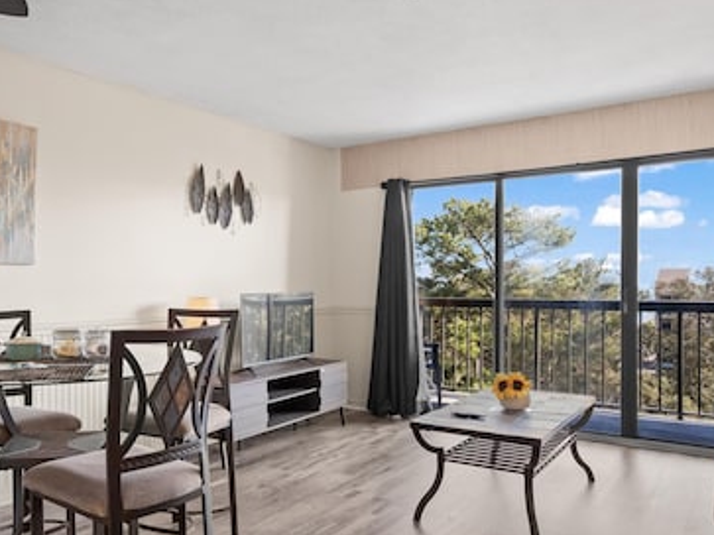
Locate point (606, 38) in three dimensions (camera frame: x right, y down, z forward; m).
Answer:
(1.26, -1.18, 3.60)

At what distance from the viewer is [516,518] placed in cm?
329

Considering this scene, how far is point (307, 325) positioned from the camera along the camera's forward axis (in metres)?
5.37

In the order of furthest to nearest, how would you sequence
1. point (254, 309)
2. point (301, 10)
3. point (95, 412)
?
1. point (254, 309)
2. point (95, 412)
3. point (301, 10)

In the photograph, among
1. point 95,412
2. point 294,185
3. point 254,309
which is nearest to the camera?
point 95,412

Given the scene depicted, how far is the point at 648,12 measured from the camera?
3.30 m

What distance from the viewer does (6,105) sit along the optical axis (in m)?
3.31

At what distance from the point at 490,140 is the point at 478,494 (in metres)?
2.87

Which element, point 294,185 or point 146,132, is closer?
point 146,132

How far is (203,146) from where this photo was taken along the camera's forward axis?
15.5 feet

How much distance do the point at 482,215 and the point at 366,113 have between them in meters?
1.38

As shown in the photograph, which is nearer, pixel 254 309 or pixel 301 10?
pixel 301 10

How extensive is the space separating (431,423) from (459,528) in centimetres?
50

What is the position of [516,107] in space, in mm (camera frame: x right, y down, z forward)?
(1102, -1140, 4872)

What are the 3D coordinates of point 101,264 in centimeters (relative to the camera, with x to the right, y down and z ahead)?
(-160, -2, 386)

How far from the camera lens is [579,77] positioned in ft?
13.9

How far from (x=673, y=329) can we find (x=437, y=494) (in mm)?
2522

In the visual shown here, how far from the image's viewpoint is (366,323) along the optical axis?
5.98m

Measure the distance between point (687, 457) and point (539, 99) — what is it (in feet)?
8.44

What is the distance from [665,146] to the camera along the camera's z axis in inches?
187

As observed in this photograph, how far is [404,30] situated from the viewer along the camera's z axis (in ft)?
10.9

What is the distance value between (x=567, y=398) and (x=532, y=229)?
1832mm
